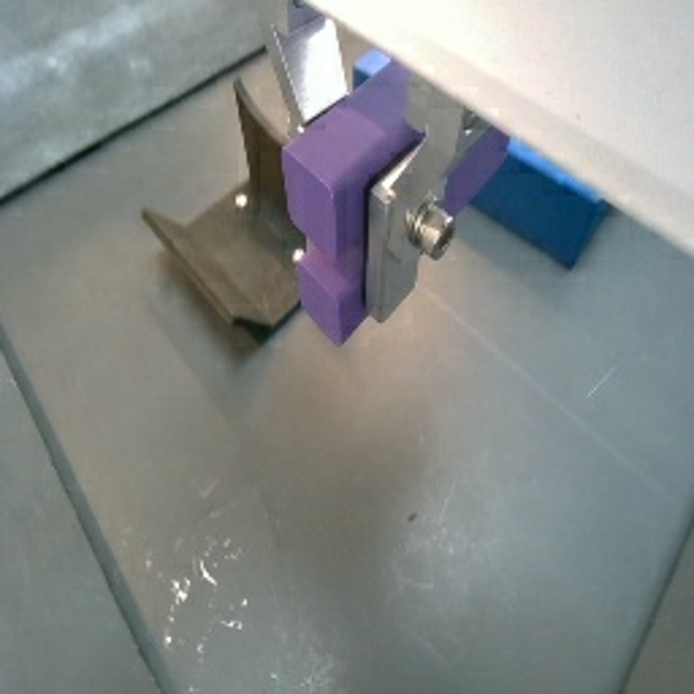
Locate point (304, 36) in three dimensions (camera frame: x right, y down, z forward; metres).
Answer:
(-0.010, -0.070, 0.127)

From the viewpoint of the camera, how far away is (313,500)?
250mm

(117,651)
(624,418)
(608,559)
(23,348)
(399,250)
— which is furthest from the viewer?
(23,348)

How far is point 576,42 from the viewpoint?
0.059 m

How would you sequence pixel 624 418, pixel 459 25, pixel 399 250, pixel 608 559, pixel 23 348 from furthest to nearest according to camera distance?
pixel 23 348 > pixel 624 418 > pixel 608 559 > pixel 399 250 > pixel 459 25

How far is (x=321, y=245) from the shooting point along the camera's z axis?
0.122 m

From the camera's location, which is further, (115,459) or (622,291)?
(622,291)

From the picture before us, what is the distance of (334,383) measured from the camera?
287 millimetres

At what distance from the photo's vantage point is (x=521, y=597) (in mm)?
220

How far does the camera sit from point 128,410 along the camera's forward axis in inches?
11.18

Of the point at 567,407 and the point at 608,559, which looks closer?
the point at 608,559

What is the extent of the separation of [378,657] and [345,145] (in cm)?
18.5

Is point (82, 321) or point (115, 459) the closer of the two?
point (115, 459)

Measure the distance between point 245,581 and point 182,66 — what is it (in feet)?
1.377

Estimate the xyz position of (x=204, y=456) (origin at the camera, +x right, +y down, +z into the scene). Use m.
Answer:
(-0.085, 0.052, 0.266)

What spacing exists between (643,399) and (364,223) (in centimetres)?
24.7

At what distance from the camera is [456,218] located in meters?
0.359

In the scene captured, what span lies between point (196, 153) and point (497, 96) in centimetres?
40.5

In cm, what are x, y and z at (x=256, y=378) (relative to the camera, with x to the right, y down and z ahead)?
(-5.7, 1.6, 29.2)

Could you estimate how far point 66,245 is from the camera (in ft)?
1.197

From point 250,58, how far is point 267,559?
445 mm

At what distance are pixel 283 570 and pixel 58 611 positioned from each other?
109mm

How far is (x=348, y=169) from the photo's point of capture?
112mm
